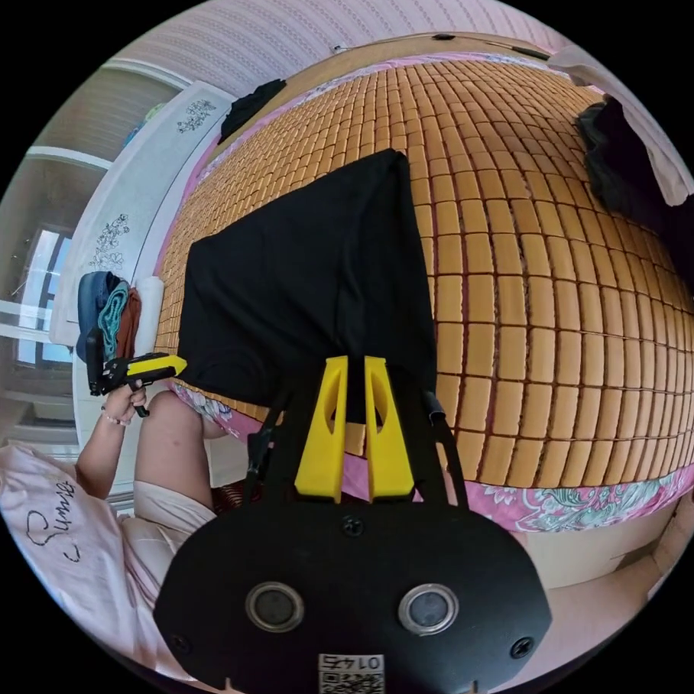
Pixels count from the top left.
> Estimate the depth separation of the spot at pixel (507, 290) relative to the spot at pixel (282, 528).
roughly 9.7 cm
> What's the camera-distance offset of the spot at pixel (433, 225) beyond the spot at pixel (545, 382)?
roughly 6.0 cm
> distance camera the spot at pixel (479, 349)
roughly 14.5 cm
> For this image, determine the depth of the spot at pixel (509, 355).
roughly 13.3 cm
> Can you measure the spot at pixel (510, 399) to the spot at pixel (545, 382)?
roughly 3.2 cm
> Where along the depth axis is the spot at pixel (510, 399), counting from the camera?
roughly 12.8 cm
